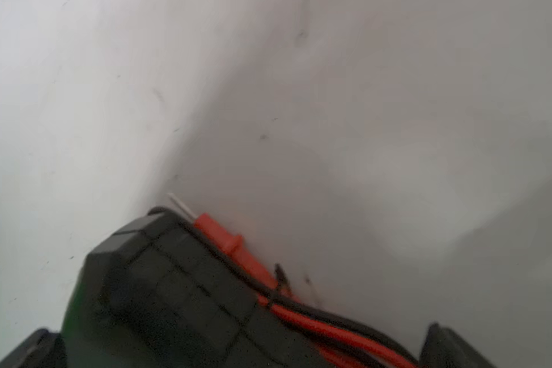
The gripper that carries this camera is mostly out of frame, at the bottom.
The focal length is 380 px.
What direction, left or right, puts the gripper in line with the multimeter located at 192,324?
Left

